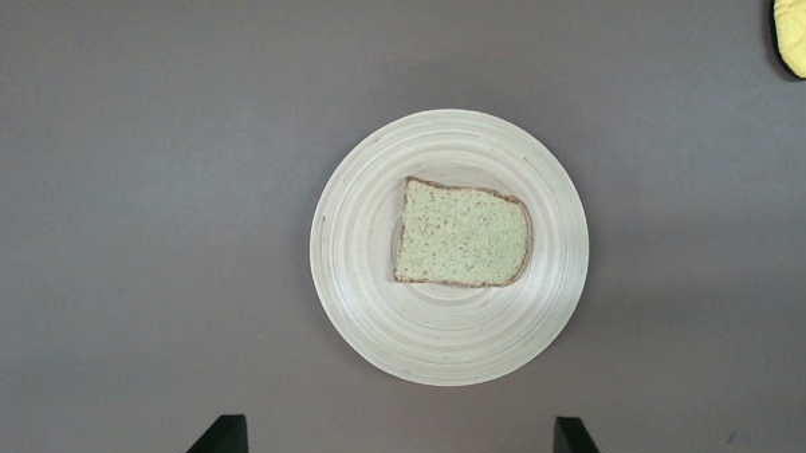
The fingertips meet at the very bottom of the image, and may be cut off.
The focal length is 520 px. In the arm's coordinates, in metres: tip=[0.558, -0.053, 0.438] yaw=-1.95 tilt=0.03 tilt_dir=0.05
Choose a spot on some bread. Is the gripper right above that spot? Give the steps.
Bread: pixel (462, 232)
Where the gripper would land: (430, 282)
Error right in the image ≈ 0.037 m
Error up in the image ≈ 0.057 m
Image right, in the arm's axes = (cos(yaw), sin(yaw)) = (cos(-1.95), sin(-1.95)) = (-0.370, -0.929)
Image up, in the arm's axes = (-sin(yaw), cos(yaw)) = (0.929, -0.370)
Move = error right × image right + error up × image up = 0.037 × (-0.370, -0.929) + 0.057 × (0.929, -0.370) = (0.039, -0.055) m
New position = tip + move = (0.558, -0.053) + (0.039, -0.055) = (0.597, -0.108) m
Distance to move = √(0.039² + (-0.055)²) = 0.067 m
Lined up (within 0.02 m)? 0.067 ≥ 0.02, so no
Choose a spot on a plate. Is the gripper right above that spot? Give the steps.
Plate: pixel (362, 311)
Where the gripper would land: (430, 282)
Error right in the image ≈ -0.076 m
Error up in the image ≈ -0.030 m
Image right, in the arm's axes = (cos(yaw), sin(yaw)) = (cos(-1.95), sin(-1.95)) = (-0.370, -0.929)
Image up, in the arm's axes = (-sin(yaw), cos(yaw)) = (0.929, -0.370)
Move = error right × image right + error up × image up = -0.076 × (-0.370, -0.929) + (-0.030) × (0.929, -0.370) = (0.000, 0.082) m
New position = tip + move = (0.558, -0.053) + (0.000, 0.082) = (0.558, 0.029) m
Distance to move = √(0.000² + 0.082²) = 0.082 m
Lined up (within 0.02 m)? 0.082 ≥ 0.02, so no
